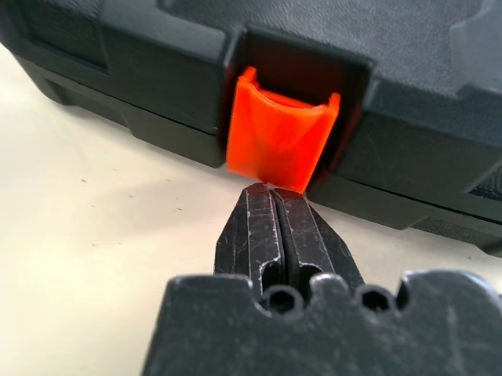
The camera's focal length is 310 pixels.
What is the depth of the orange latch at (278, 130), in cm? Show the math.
Real span ≈ 2.7 cm
Edge pixels: (230, 116), (325, 145)
Apparent span = sqrt((325 - 230)^2 + (145 - 116)^2) = 99 px
Depth = focal length * real span / apparent span = 310 * 2.7 / 99 = 8.5 cm
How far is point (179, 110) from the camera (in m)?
0.093
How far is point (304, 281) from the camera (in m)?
0.061
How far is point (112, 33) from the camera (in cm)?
8.0
